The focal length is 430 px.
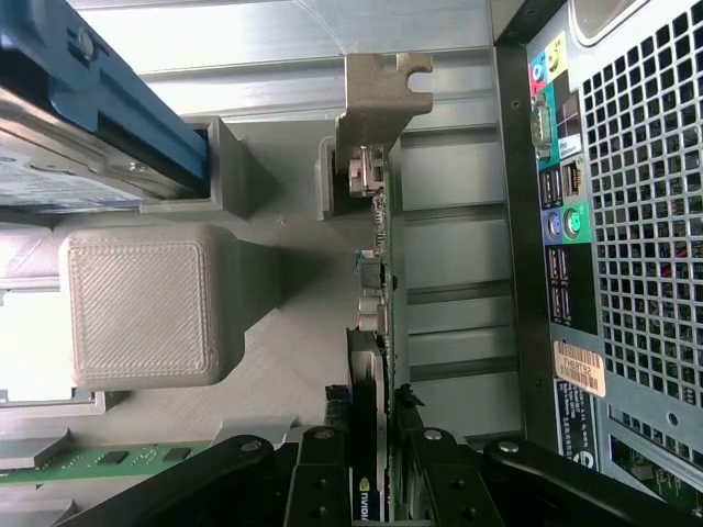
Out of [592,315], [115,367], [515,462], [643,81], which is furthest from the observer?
[592,315]

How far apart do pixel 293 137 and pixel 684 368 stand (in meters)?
0.181

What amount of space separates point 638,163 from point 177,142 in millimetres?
152

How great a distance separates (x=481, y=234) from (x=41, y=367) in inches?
8.58

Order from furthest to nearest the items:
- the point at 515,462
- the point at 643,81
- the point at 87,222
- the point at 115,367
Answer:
1. the point at 87,222
2. the point at 643,81
3. the point at 515,462
4. the point at 115,367

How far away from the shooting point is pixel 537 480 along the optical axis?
0.297ft

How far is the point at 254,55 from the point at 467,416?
214 mm

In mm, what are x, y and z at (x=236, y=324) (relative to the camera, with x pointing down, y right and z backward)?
(10, -21, -81)

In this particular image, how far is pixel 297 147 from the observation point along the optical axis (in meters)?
0.214

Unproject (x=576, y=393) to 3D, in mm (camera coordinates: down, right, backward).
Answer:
(60, 109, -207)

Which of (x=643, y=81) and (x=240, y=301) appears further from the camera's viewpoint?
(x=643, y=81)

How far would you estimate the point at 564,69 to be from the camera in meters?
0.175

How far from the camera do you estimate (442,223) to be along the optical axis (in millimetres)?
221

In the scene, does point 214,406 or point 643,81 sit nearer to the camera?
point 643,81

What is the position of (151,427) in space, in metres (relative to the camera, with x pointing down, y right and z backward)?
(0.078, -0.098, -0.211)

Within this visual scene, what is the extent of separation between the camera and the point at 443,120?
8.65 inches

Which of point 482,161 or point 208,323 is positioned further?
point 482,161

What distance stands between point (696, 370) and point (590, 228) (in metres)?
0.064

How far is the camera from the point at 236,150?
0.197m

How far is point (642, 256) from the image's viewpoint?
0.141m

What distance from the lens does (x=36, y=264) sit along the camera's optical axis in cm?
20.6

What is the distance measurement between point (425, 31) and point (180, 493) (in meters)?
0.225

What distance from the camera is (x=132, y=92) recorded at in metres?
0.111
